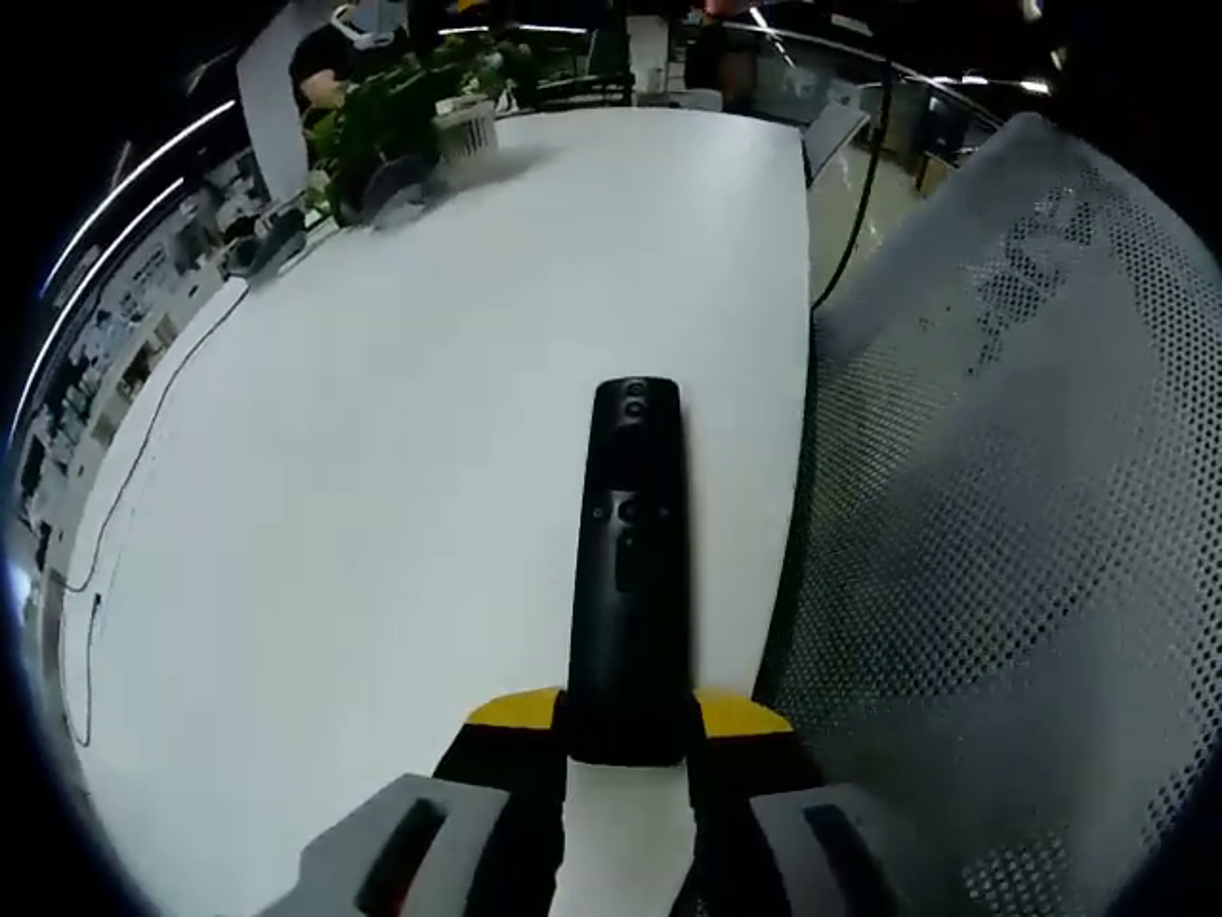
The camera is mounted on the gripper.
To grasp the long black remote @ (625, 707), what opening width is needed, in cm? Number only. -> 3.5
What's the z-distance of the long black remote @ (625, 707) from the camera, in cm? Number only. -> 10.3
